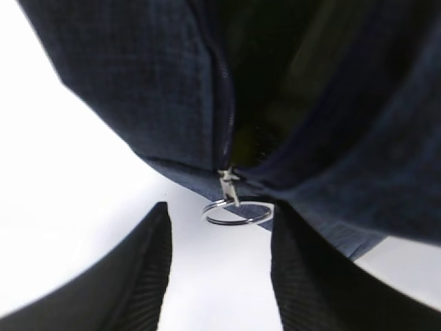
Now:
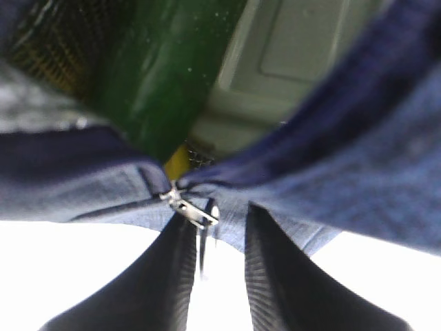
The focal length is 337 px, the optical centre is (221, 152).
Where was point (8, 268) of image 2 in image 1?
[113, 227]
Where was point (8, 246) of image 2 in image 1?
[113, 208]
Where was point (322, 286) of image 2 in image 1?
on the gripper
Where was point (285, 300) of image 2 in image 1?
on the gripper
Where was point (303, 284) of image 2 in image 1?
on the gripper
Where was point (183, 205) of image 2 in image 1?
moved
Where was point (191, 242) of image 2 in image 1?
on the gripper
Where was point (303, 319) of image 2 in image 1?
on the gripper
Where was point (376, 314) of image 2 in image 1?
on the gripper
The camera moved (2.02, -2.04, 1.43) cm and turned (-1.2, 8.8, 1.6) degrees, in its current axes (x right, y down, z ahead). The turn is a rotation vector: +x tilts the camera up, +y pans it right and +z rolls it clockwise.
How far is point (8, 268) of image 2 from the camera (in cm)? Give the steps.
Same point in image 1: (113, 227)
Lens distortion: small
Corrected for the turn = (113, 227) rotated by (1.2, -8.8, -1.6) degrees = (55, 228)
Parallax in x = 55 - 8 = 47 px
Pixels from centre = 55 - 221 = -166 px
Depth = (focal length × move right - pixels from centre × move ahead) / parallax = (337 × 2.02 - (-166) × 1.43) / 47 = (680.74 - (-237.38)) / 47 = 918.12 / 47 = 19.5 cm
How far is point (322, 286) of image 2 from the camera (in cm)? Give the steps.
Same point in image 1: it moves with the camera, so can't triangulate
Depth by eye ≈ 7.0 cm
